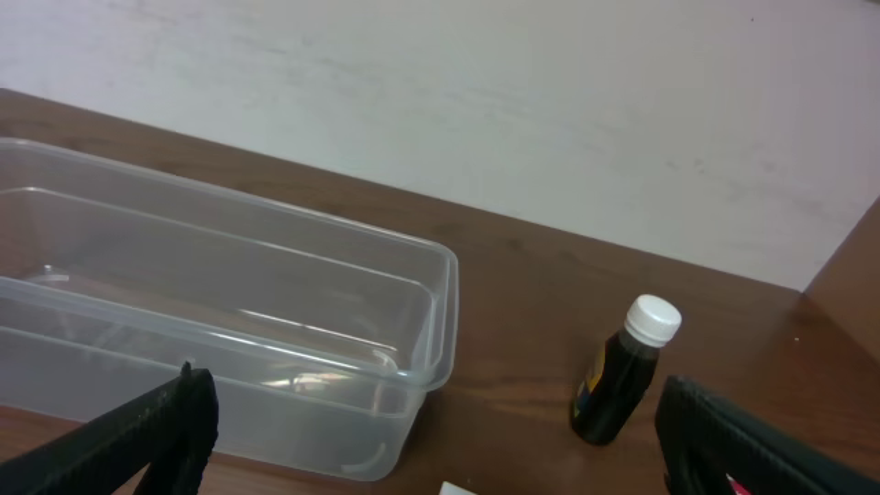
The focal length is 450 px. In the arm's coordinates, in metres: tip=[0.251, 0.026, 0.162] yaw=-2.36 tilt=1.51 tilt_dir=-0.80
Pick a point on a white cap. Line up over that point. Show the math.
White cap: pixel (652, 323)
Spot straight below the gripper: below the picture
Offset right in the picture ≈ 0.150 m
Offset up in the picture ≈ 0.157 m
Picture right, in the arm's axes = (cos(yaw), sin(yaw)) = (cos(-2.36), sin(-2.36)) = (-0.710, -0.704)
Picture up, in the arm's axes = (-sin(yaw), cos(yaw)) = (0.704, -0.710)
Move = offset right × picture right + offset up × picture up = 0.150 × (-0.710, -0.704) + 0.157 × (0.704, -0.710) = (0.004, -0.217) m
New position = tip + move = (0.251, 0.026) + (0.004, -0.217) = (0.255, -0.191) m
Length of the move = √(0.004² + (-0.217)²) = 0.217 m
Already lined up (within 0.02 m)? 0.217 ≥ 0.02, so no
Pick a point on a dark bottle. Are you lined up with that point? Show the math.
Dark bottle: pixel (615, 384)
Spot straight below the gripper: below the picture
Offset right in the picture ≈ 0.144 m
Offset up in the picture ≈ 0.153 m
Picture right, in the arm's axes = (cos(yaw), sin(yaw)) = (cos(-2.36), sin(-2.36)) = (-0.710, -0.704)
Picture up, in the arm's axes = (-sin(yaw), cos(yaw)) = (0.704, -0.710)
Move = offset right × picture right + offset up × picture up = 0.144 × (-0.710, -0.704) + 0.153 × (0.704, -0.710) = (0.005, -0.210) m
New position = tip + move = (0.251, 0.026) + (0.005, -0.210) = (0.256, -0.184) m
Length of the move = √(0.005² + (-0.210)²) = 0.210 m
Lined up (within 0.02 m)? 0.210 ≥ 0.02, so no
